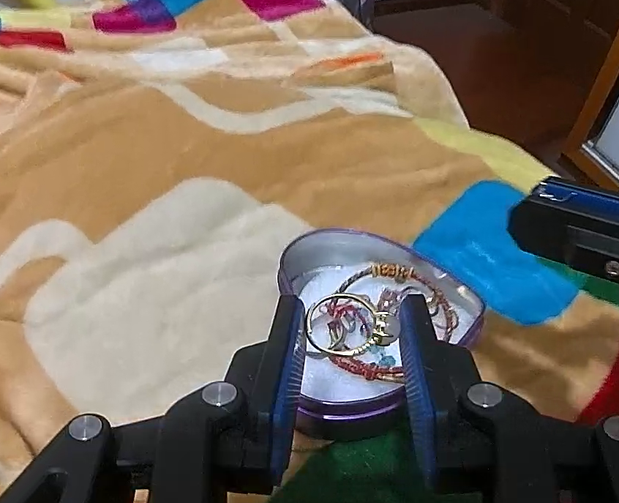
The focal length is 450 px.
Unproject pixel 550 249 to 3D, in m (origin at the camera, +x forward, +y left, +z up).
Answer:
(0.127, -0.075, -0.001)

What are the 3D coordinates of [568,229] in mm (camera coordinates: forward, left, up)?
(116, -76, 5)

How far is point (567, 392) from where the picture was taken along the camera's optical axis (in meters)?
0.192

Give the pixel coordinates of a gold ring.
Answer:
(346, 326)

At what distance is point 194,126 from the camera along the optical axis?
296 mm

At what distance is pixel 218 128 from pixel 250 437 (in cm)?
25.7

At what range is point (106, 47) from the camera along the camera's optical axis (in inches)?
20.32

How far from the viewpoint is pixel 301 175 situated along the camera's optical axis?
0.297 metres

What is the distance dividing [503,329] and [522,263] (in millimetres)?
51

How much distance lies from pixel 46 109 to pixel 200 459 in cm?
30.7

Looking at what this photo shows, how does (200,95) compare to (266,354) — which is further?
(200,95)

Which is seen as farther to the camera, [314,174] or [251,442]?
[314,174]

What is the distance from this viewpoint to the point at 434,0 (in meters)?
1.785

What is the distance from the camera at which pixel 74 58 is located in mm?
452

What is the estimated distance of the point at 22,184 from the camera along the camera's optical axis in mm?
250

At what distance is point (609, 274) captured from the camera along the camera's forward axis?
0.105 metres

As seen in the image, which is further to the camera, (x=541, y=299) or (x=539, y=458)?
(x=541, y=299)

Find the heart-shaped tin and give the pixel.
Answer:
(294, 255)

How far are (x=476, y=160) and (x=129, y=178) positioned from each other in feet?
0.787
